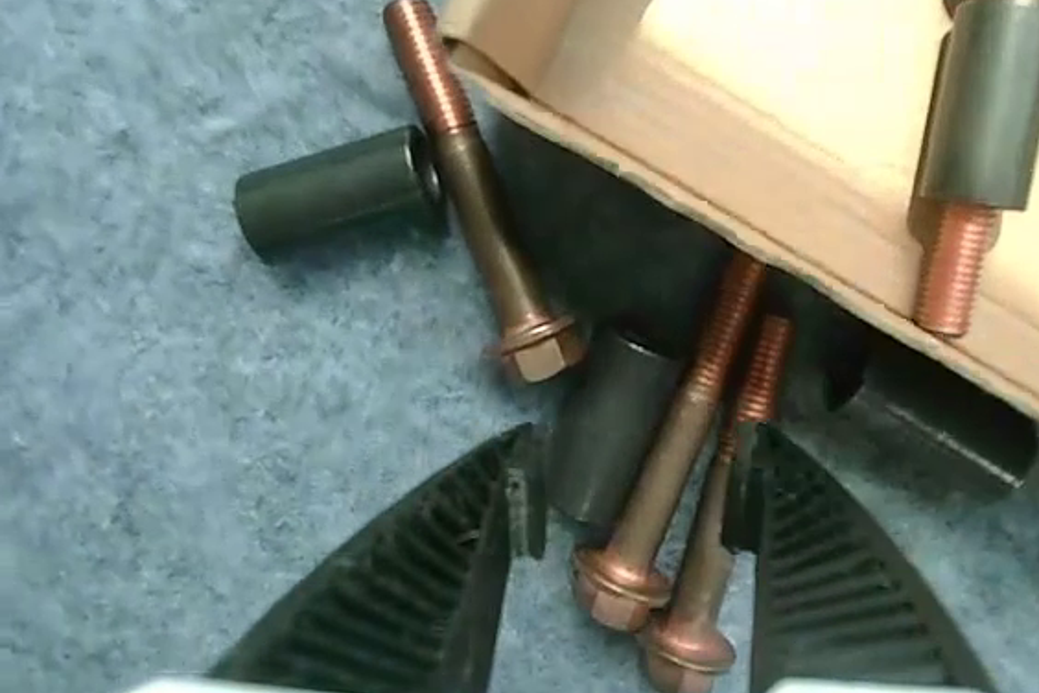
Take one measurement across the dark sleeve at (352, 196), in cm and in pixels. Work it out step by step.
Real span ≈ 3.6 cm
Endpoints: (241, 229), (436, 173)
Span in the image = √((436 - 241)² + (229 - 173)²) = 203 px
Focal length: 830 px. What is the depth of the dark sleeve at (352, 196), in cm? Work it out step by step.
Distance = focal length × real span / span in the image = 830 × 3.6 / 203 = 14.7 cm
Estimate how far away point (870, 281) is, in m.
0.159
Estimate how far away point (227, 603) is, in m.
0.175
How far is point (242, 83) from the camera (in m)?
0.162
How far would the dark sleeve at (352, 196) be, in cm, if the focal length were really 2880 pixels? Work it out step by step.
Distance = focal length × real span / span in the image = 2880 × 3.6 / 203 = 51.1 cm
